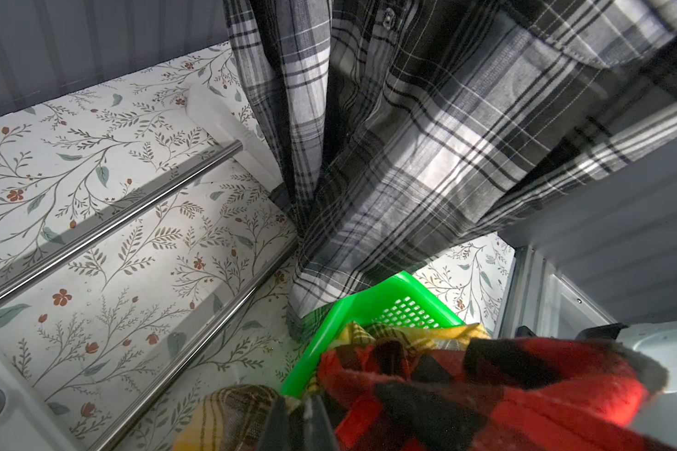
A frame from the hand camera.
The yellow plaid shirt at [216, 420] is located 15.8cm from the end effector's fingertips.
